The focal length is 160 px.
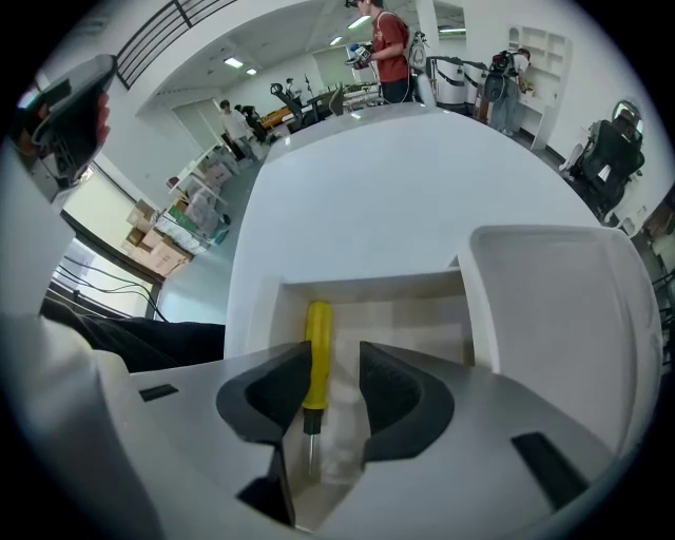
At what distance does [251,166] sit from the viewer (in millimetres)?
2415

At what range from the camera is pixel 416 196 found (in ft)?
0.622

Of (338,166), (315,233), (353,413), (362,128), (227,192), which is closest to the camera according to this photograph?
(353,413)

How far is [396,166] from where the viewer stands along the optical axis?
231mm

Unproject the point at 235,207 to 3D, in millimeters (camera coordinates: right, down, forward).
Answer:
(-1242, -725, 1701)

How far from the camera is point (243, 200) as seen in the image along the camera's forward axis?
1733 millimetres

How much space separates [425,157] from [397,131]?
150 millimetres

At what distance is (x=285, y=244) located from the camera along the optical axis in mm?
215

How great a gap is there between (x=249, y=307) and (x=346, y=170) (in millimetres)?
268

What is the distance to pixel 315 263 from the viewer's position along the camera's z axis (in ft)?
0.609

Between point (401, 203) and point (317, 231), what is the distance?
0.116 metres

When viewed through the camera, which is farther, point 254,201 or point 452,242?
point 254,201

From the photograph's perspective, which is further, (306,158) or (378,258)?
(306,158)

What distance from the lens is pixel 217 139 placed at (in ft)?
9.221

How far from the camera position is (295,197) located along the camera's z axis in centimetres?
26.0

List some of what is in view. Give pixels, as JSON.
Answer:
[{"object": "screwdriver", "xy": [315, 349]}, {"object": "open white box", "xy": [422, 307]}]

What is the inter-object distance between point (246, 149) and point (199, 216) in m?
2.277

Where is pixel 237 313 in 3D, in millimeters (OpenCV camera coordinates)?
(-131, 63, 186)
